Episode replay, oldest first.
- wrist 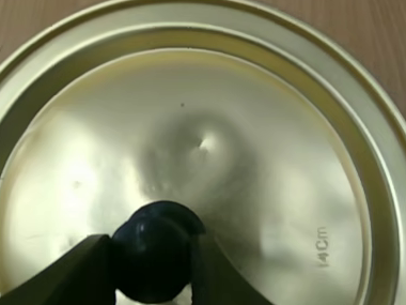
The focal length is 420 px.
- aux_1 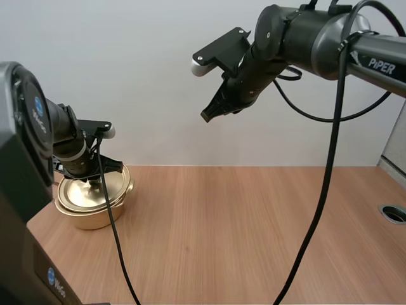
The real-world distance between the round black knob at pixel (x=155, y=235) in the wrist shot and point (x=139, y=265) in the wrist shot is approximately 1.0 cm.
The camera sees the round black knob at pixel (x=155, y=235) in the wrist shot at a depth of 12.2 cm.
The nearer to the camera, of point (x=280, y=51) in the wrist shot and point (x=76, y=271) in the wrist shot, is point (x=76, y=271) in the wrist shot.
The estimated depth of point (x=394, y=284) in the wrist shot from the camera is 13.5 cm.
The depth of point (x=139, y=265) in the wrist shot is 12.0 cm.
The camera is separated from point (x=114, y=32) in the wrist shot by 15.1 cm.
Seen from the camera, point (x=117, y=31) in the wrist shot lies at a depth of 15.1 cm.
